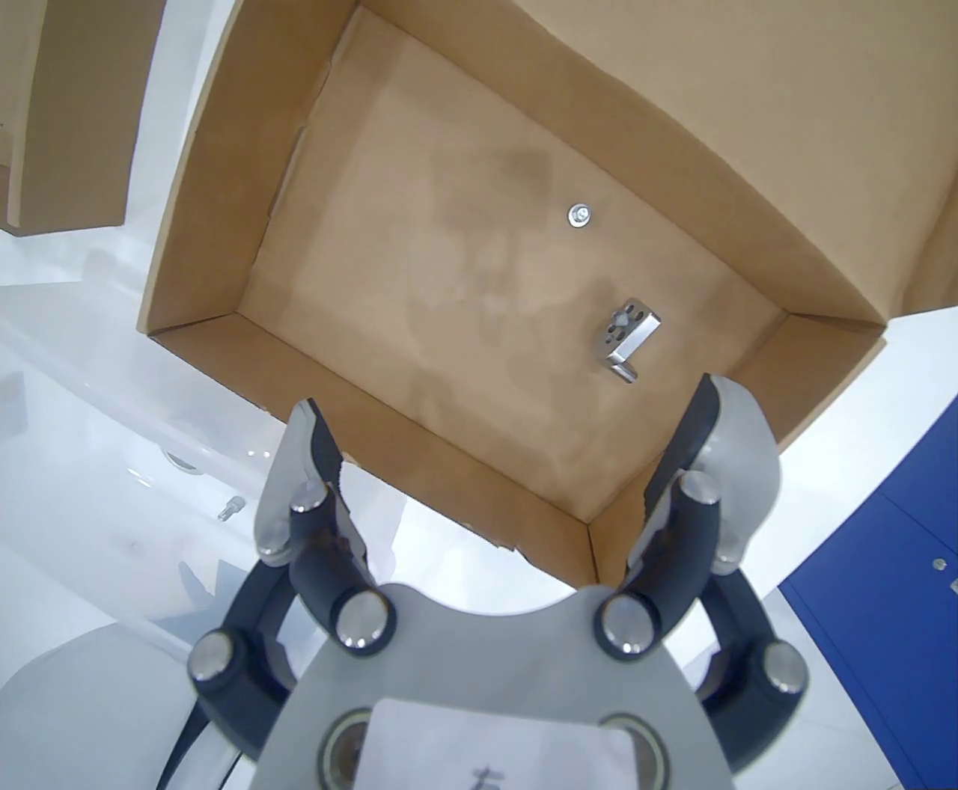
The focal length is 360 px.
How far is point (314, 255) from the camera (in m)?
0.223
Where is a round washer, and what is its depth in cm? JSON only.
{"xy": [577, 215], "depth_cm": 20.4}
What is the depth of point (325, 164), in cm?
20.5
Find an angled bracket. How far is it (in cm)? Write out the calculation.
Position in the image: (629, 340)
Edges: (610, 368), (648, 307)
Apparent size = sqrt((648 - 610)^2 + (368 - 307)^2) = 72 px
Actual size ≈ 4.0 cm
Depth = focal length * actual size / apparent size = 360 * 4.0 / 72 = 20.0 cm
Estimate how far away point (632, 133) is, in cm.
16.1
